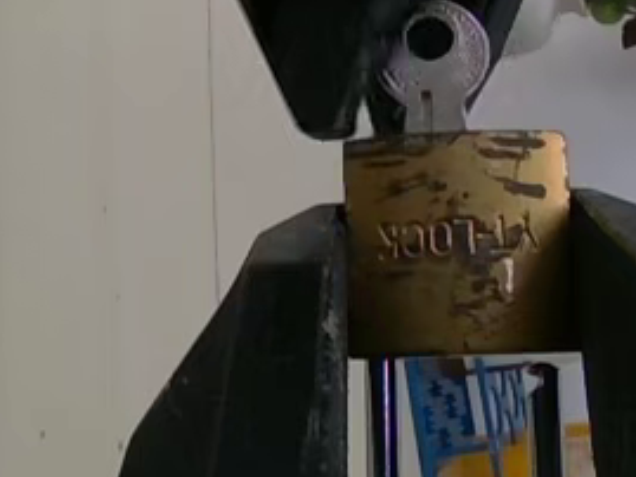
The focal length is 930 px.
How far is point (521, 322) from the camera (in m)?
0.094
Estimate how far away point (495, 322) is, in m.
0.094
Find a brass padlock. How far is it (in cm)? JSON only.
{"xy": [459, 242], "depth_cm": 9.5}
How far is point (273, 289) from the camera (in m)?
0.080
